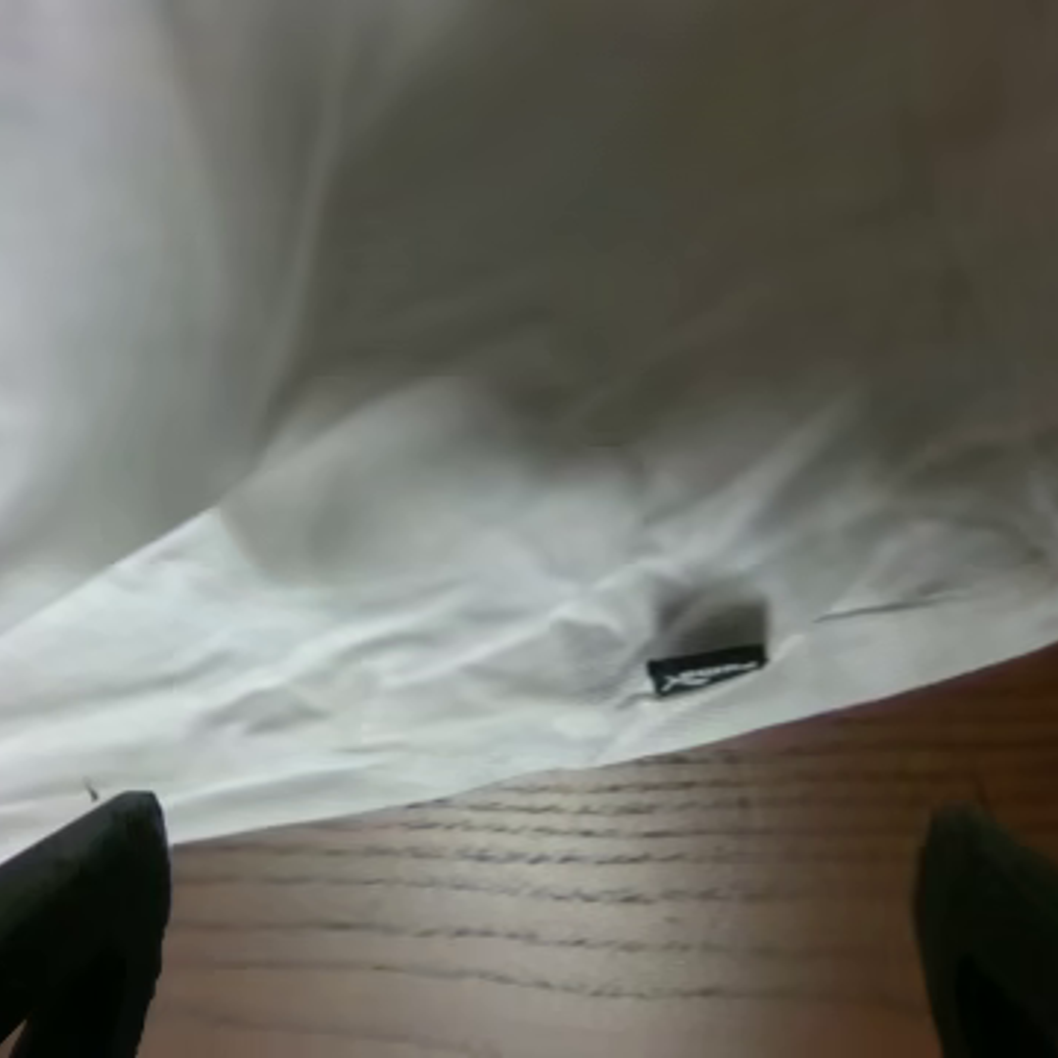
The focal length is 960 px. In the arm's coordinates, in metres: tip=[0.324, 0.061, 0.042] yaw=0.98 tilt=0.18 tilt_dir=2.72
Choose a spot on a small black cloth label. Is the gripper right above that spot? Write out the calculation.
Small black cloth label: pixel (683, 674)
Where the gripper would land: (553, 659)
Gap right in the picture ~ 0.020 m
Gap up in the picture ~ -0.002 m
Picture right, in the arm's axes = (cos(yaw), sin(yaw)) = (cos(0.98), sin(0.98)) = (0.557, 0.830)
Picture up, in the arm's axes = (-sin(yaw), cos(yaw)) = (-0.830, 0.557)
Move = gap right * picture right + gap up * picture up = 0.020 * (0.557, 0.830) + (-0.002) * (-0.830, 0.557) = (0.013, 0.015) m
New position = tip + move = (0.324, 0.061) + (0.013, 0.015) = (0.337, 0.076) m
Distance to move = sqrt(0.013**2 + 0.015**2) = 0.01985 m
Lined up (within 0.02 m)? 0.01985 < 0.02, so yes
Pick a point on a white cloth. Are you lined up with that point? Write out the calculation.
White cloth: pixel (277, 371)
Where the gripper would land: (553, 659)
Gap right in the picture ~ -0.040 m
Gap up in the picture ~ 0.044 m
Picture right, in the arm's axes = (cos(yaw), sin(yaw)) = (cos(0.98), sin(0.98)) = (0.557, 0.830)
Picture up, in the arm's axes = (-sin(yaw), cos(yaw)) = (-0.830, 0.557)
Move = gap right * picture right + gap up * picture up = -0.040 * (0.557, 0.830) + 0.044 * (-0.830, 0.557) = (-0.059, -0.009) m
New position = tip + move = (0.324, 0.061) + (-0.059, -0.009) = (0.265, 0.052) m
Distance to move = sqrt((-0.059)**2 + (-0.009)**2) = 0.060 m
Lined up (within 0.02 m)? 0.060 >= 0.02, so no
